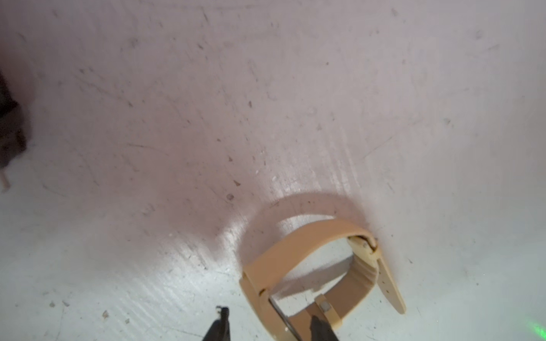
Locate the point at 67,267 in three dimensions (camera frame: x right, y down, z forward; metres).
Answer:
(-0.081, 0.036, 0.098)

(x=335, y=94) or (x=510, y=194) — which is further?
(x=510, y=194)

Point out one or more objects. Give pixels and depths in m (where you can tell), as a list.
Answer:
- beige watch (296, 249)
- table (257, 82): 0.092 m

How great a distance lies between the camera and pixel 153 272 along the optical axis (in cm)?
10.7

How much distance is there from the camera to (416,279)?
14.2 cm

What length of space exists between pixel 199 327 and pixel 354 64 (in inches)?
5.10

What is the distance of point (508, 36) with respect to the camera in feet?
0.351

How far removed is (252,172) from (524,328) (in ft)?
0.766

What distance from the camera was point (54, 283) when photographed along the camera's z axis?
0.099 m

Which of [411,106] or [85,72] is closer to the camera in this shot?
[85,72]

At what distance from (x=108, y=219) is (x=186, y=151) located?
3.9 centimetres

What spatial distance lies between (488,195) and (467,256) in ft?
0.117

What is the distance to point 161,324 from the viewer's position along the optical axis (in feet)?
0.381

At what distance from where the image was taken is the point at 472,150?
0.121 meters

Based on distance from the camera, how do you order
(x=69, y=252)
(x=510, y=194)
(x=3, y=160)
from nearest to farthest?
(x=3, y=160) < (x=69, y=252) < (x=510, y=194)

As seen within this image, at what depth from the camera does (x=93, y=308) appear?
106mm

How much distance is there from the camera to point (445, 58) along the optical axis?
0.104 metres

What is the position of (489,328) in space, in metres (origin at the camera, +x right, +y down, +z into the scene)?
(0.150, 0.103, 0.174)
